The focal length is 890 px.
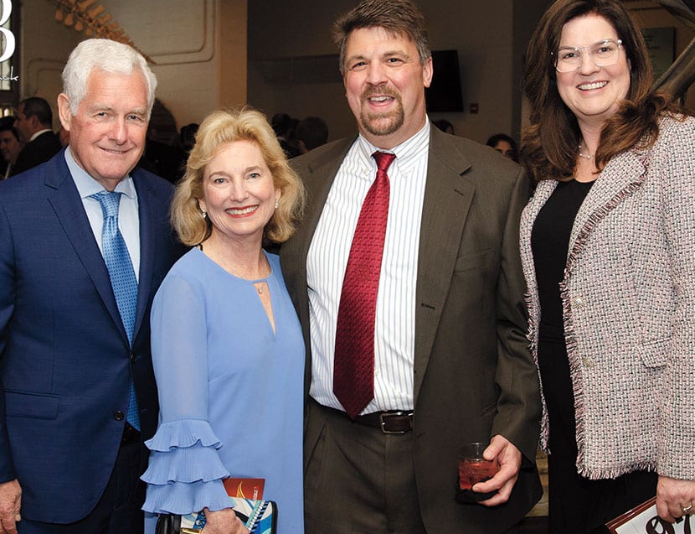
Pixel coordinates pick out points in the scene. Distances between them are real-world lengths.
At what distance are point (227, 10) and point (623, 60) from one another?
737 centimetres

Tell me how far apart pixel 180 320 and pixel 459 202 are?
2.53 feet

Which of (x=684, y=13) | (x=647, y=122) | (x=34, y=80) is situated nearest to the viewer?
(x=647, y=122)

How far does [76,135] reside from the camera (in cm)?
225

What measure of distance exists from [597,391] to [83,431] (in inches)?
48.8

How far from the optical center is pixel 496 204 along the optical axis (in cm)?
232

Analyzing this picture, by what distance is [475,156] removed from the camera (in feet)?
7.83

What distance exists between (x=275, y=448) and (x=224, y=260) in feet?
1.58

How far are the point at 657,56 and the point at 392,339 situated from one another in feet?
28.3

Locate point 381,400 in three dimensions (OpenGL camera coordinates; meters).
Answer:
(0.09, -0.34, -2.25)

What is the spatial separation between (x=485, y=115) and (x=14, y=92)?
5.74m

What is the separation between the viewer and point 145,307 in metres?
2.24

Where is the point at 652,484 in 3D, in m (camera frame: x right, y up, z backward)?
(0.72, -0.51, -2.09)

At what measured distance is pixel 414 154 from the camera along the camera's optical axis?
2417 mm

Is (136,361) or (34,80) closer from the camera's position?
(136,361)

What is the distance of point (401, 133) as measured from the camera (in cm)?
239

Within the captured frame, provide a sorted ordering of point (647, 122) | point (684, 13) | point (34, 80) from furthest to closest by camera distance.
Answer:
point (34, 80), point (684, 13), point (647, 122)

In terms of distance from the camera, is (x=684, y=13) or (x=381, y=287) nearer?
(x=381, y=287)

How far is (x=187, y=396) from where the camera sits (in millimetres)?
2033

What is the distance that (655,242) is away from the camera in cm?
203

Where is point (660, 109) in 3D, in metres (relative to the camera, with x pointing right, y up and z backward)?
(0.74, 0.37, -2.14)

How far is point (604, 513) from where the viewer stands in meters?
2.13

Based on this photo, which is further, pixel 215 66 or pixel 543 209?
pixel 215 66
